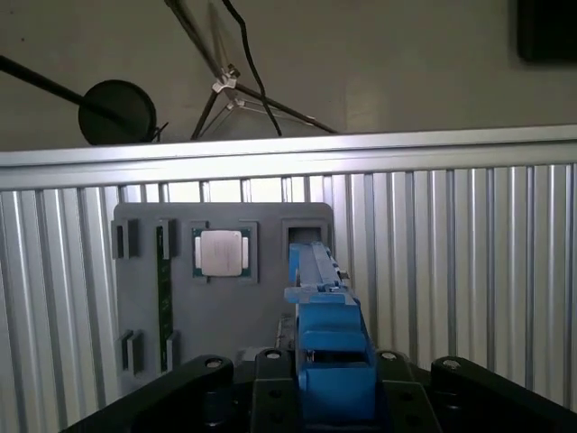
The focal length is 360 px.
closer to camera (pixel (424,71) vs the fixture @ (226,315)) - the fixture @ (226,315)
pixel (492,73) range from camera - 113.9cm
camera range to pixel (239,277) - 33.4cm
